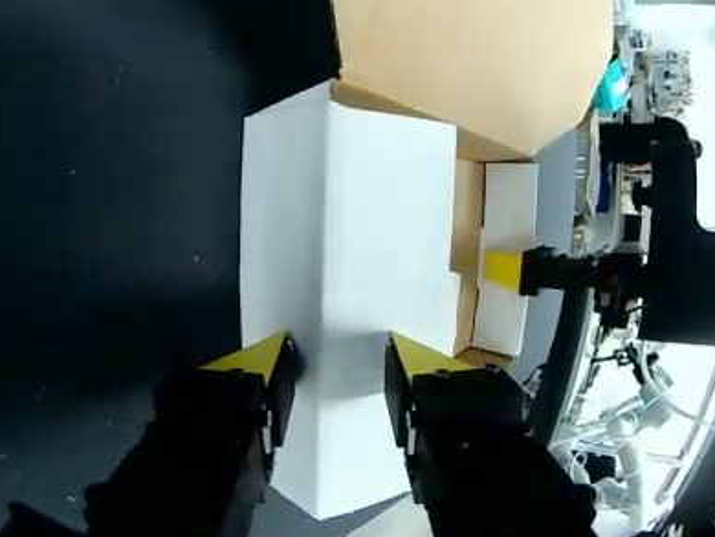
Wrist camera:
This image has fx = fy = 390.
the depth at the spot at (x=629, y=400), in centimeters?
111.9 cm

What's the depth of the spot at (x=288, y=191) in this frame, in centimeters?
10.5 cm

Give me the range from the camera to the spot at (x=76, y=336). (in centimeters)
8.6 cm

